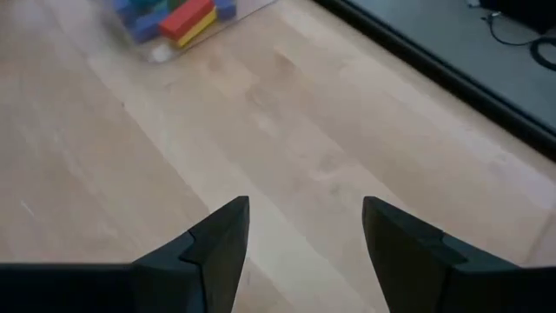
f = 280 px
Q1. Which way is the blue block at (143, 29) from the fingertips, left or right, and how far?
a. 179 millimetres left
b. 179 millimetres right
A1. a

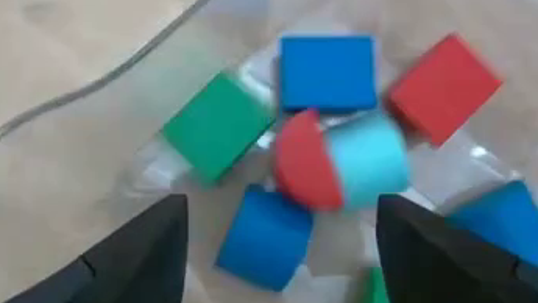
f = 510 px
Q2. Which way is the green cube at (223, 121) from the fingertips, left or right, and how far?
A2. 16 millimetres left.

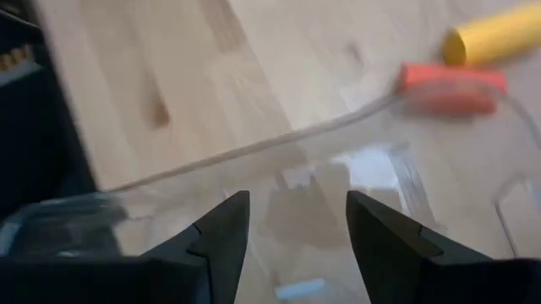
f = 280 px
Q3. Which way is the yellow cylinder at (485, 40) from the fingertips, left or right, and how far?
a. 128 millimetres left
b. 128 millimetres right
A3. b

